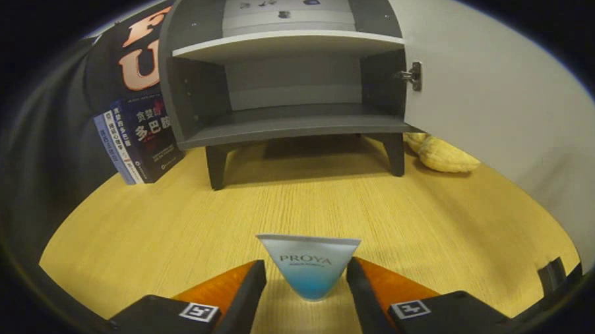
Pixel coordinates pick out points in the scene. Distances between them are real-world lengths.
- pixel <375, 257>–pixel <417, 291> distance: 10.3 cm.
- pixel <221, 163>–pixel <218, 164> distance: 0.5 cm.
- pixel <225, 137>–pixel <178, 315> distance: 21.8 cm.
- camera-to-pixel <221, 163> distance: 30.1 cm.
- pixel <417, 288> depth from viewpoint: 7.7 cm.
